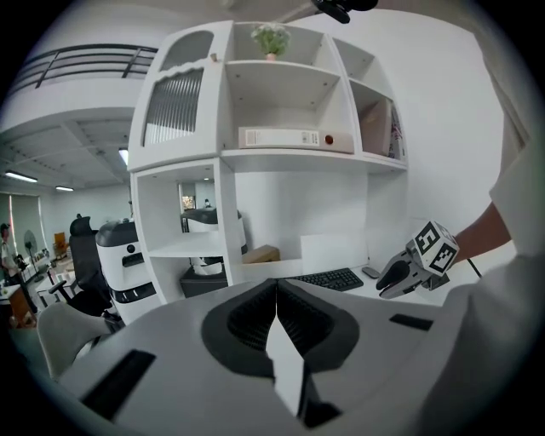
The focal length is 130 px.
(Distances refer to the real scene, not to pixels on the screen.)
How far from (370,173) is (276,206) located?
77.9cm

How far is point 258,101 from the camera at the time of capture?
17.45 inches

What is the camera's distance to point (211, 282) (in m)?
0.417

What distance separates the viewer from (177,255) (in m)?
0.315

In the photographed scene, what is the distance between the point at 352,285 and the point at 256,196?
109.3 centimetres

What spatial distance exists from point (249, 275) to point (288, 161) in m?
0.528

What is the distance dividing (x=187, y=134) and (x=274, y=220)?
99.9 cm

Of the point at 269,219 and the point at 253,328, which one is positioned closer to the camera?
the point at 253,328

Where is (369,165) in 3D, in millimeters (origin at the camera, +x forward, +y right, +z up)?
(386, 345, 185)

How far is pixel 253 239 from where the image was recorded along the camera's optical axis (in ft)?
4.826

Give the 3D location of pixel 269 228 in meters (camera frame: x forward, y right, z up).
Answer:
(1.263, -0.042, -0.120)

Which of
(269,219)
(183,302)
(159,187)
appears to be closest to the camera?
(183,302)

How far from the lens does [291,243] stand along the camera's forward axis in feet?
3.673

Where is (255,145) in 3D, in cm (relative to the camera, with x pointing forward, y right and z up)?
(29.1, -4.6, 17.6)

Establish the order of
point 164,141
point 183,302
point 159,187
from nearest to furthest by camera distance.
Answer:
point 183,302
point 164,141
point 159,187

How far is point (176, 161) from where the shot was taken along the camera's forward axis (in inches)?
10.54

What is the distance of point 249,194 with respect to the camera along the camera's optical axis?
4.439 ft

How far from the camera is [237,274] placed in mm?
418

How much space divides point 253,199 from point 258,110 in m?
0.913

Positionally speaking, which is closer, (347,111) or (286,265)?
(347,111)

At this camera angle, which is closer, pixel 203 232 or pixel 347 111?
pixel 347 111

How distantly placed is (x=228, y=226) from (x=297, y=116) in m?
0.572

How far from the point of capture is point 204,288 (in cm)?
41.4
